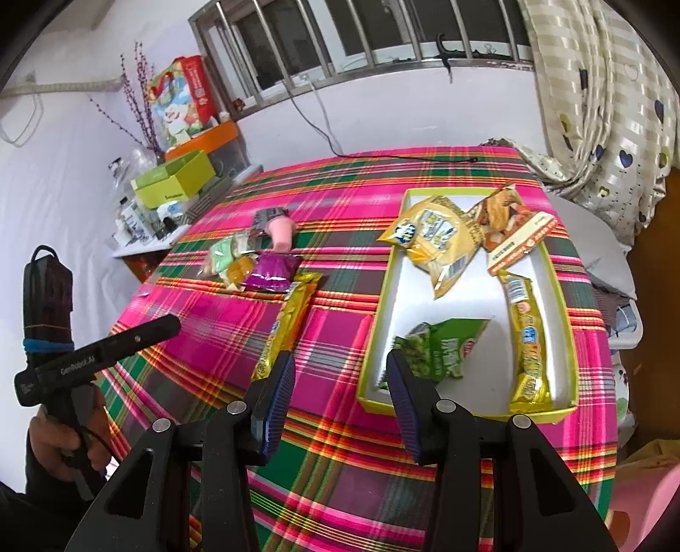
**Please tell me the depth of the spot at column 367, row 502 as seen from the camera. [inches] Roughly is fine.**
About 5 inches.

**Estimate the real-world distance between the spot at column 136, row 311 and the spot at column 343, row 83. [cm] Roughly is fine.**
About 80 centimetres.

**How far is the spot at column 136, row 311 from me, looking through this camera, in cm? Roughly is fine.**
About 40 centimetres.

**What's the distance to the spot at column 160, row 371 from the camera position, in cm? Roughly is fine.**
About 27 centimetres.

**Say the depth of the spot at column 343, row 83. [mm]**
About 604 millimetres.

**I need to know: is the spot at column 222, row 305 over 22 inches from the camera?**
No.

